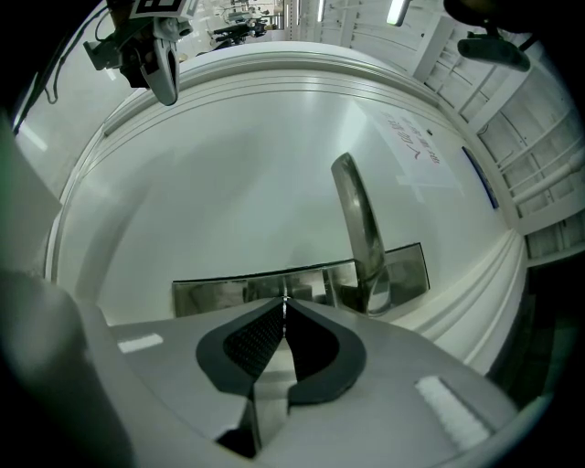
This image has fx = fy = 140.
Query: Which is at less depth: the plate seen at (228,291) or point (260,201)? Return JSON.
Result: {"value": "plate seen at (228,291)"}
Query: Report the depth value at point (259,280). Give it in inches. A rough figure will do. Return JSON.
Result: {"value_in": 5}
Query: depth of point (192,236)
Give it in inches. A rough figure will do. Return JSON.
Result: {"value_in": 6}
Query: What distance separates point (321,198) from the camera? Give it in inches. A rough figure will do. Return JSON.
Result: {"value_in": 7}
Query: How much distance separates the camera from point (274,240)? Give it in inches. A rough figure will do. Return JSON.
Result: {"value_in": 6}
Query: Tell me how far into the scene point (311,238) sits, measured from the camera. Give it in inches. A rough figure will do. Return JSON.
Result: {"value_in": 6}
